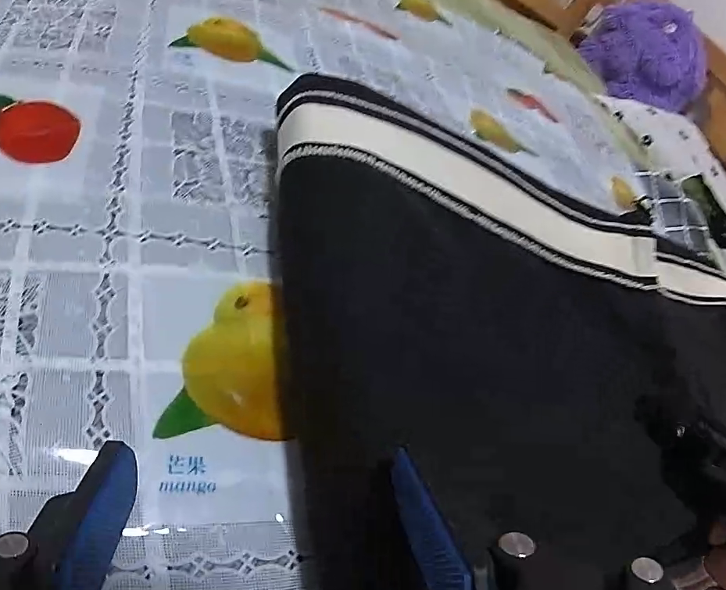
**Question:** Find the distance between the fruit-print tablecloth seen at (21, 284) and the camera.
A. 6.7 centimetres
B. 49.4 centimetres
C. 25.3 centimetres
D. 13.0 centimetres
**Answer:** D

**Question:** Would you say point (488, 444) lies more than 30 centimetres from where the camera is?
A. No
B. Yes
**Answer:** A

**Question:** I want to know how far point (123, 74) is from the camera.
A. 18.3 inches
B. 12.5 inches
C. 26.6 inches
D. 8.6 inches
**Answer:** D

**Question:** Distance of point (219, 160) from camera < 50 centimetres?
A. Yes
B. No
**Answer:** A

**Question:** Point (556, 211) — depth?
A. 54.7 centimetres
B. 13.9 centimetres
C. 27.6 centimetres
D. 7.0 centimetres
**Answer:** C

